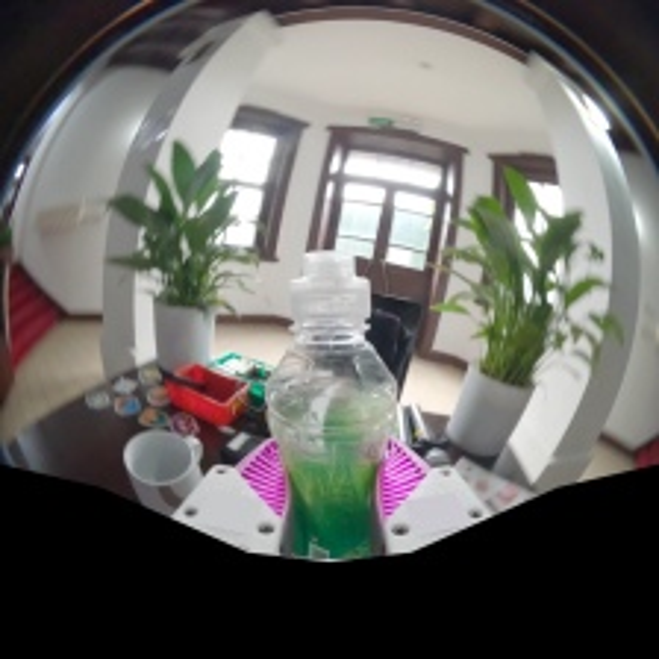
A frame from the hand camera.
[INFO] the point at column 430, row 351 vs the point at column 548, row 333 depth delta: 287cm
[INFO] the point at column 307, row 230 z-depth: 317cm
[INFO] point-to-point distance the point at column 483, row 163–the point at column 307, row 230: 262cm
